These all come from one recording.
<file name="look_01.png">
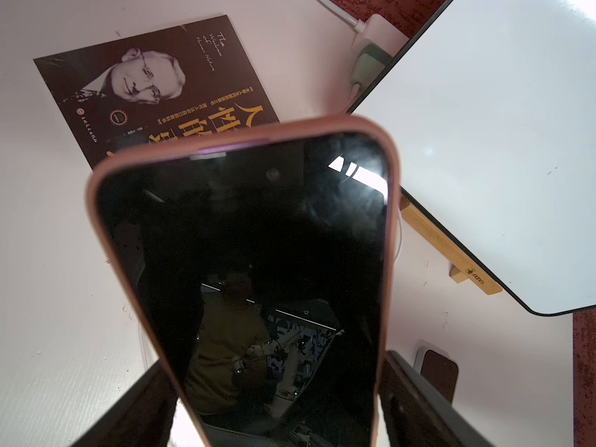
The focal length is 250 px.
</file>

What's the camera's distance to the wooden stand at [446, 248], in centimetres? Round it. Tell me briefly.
Looks like 35 centimetres.

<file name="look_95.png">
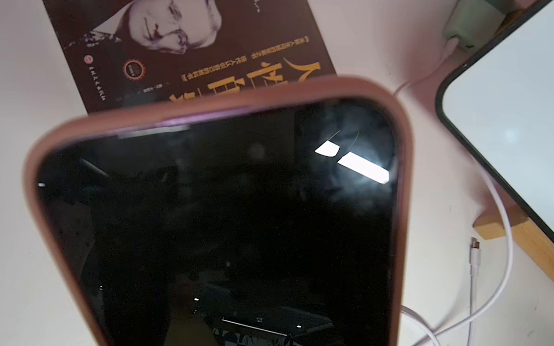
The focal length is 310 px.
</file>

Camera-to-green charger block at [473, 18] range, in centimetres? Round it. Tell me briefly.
I'd say 33 centimetres.

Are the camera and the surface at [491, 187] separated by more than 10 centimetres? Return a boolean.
true

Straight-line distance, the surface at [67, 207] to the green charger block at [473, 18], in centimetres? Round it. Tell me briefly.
About 38 centimetres apart.

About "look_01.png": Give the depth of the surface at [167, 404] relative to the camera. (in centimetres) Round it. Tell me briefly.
I'd estimate 8 centimetres.

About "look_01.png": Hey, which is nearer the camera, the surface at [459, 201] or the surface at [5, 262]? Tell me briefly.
The surface at [5, 262] is nearer the lens.

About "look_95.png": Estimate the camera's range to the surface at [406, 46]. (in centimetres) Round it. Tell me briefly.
Maybe 34 centimetres.

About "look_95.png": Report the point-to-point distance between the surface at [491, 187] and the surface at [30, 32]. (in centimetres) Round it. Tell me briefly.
It's about 40 centimetres.

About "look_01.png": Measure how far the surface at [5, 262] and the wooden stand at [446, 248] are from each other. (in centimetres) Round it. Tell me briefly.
Just about 48 centimetres.

